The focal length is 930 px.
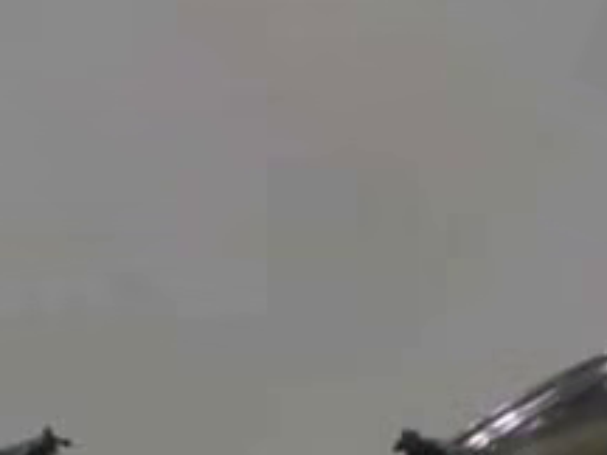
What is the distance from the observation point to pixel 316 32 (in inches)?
28.44

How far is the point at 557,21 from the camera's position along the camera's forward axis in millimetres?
769

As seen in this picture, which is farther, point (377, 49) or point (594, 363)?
point (377, 49)

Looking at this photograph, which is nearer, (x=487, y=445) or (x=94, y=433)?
(x=487, y=445)

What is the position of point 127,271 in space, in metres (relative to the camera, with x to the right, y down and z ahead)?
(-0.129, 0.032, 0.666)

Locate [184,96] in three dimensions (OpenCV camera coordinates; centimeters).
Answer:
(-9.1, -9.7, 69.3)

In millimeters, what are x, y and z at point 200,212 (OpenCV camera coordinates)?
(-77, -11, 684)

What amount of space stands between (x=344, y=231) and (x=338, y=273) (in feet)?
0.10

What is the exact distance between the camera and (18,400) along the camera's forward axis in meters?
0.64

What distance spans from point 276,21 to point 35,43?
18.4 cm

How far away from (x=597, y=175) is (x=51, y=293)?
426 millimetres

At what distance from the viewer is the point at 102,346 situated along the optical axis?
65.5 centimetres

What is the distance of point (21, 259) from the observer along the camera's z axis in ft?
2.14

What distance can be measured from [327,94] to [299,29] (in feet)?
0.18

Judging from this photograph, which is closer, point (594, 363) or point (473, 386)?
point (594, 363)

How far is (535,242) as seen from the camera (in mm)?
731

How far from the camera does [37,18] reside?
67.7cm

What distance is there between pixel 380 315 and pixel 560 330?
13.7 centimetres

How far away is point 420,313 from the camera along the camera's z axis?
0.70 meters

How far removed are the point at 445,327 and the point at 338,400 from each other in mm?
97

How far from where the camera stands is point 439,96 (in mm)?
738
